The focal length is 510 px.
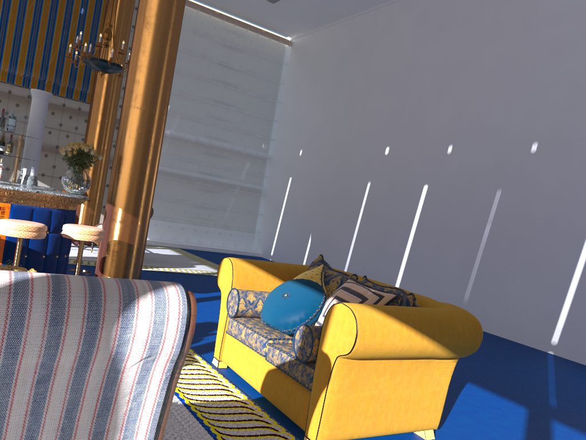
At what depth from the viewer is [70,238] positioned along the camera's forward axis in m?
4.84

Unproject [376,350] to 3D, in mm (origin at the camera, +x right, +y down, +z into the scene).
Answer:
(374, 648, 2622)

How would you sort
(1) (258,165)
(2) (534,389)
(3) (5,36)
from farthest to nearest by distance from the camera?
(1) (258,165), (3) (5,36), (2) (534,389)

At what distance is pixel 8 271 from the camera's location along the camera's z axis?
1252 mm

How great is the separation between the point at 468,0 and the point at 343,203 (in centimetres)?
444

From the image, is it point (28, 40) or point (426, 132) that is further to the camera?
point (28, 40)

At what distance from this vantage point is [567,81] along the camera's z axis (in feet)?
23.0

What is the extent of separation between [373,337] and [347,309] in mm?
195

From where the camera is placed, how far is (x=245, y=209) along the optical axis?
13.2 metres

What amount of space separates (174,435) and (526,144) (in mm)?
6567

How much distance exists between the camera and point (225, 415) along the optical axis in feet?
9.85

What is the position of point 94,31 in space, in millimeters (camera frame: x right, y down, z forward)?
(-4468, -4140, 10835)

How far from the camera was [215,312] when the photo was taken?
5775 millimetres

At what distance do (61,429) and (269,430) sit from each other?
173 centimetres

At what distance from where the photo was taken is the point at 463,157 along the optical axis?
830 centimetres

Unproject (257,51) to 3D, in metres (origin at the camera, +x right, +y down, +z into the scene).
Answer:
(-1.19, -4.42, 12.96)

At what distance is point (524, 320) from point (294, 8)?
8.34 meters

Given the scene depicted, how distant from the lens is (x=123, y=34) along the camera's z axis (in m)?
9.62

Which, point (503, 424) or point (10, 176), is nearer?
point (503, 424)

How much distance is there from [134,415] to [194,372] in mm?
2293

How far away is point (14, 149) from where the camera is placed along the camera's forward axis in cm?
594

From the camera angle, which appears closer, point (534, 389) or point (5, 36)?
point (534, 389)

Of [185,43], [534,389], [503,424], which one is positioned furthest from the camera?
[185,43]
